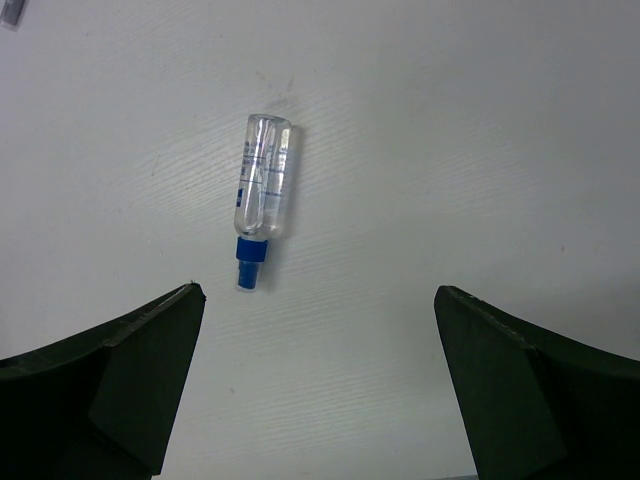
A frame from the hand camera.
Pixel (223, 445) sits 33.5 centimeters from the camera.
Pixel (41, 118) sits 36.7 centimeters from the camera.
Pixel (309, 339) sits 30.6 centimeters from the camera.
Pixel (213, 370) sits 33.2 centimeters from the camera.
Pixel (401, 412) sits 29.0 centimeters from the camera.
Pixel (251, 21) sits 30.3 centimeters from the camera.
